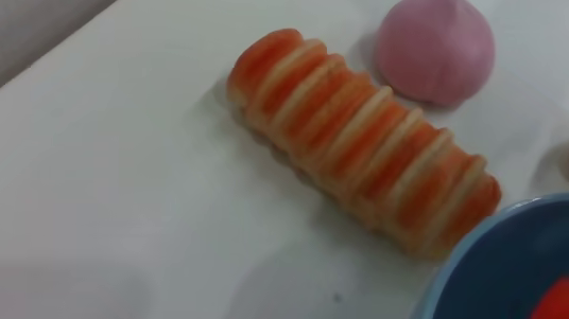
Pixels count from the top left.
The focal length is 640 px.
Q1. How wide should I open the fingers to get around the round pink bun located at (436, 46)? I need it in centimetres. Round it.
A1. Looks like 6 cm.

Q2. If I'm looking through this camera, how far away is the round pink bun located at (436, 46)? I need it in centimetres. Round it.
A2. Roughly 34 cm from the viewpoint.

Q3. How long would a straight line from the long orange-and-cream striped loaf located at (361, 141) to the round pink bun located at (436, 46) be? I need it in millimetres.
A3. That's roughly 75 mm.

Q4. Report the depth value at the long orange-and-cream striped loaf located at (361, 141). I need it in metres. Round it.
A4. I'd say 0.30 m.

